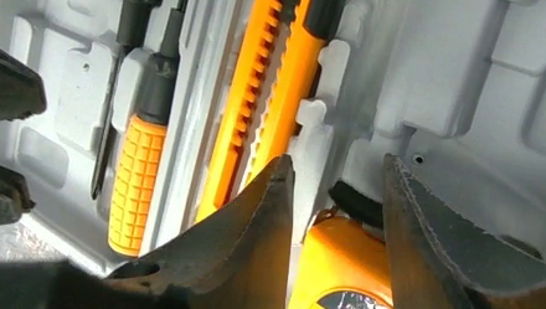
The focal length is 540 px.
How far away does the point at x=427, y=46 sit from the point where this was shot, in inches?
Around 5.6 in.
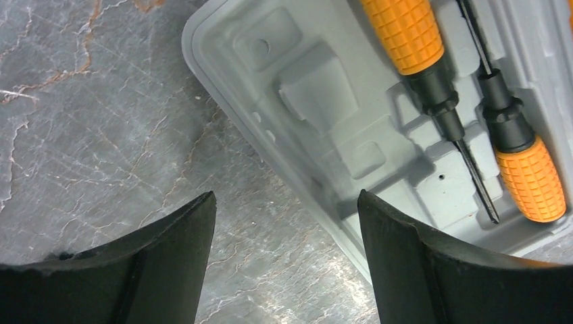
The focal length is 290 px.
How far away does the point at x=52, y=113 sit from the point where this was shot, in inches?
Around 5.6 in.
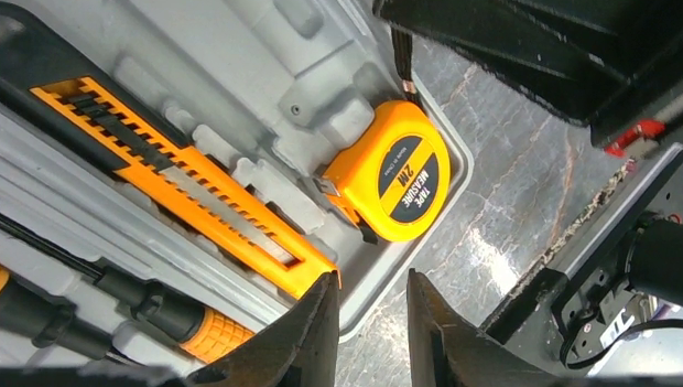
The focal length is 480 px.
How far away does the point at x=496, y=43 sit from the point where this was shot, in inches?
Around 6.1 in.
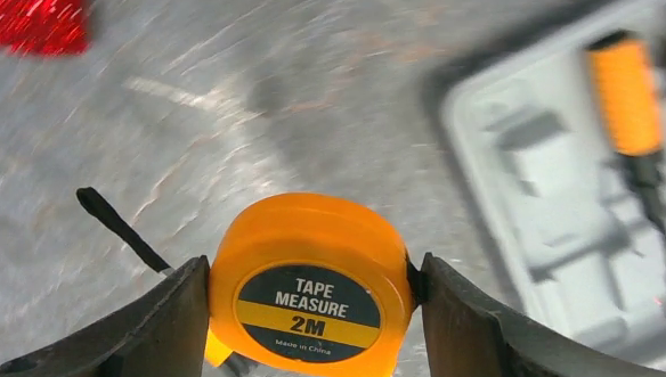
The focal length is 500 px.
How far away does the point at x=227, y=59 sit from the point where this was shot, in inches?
Around 9.0 in.
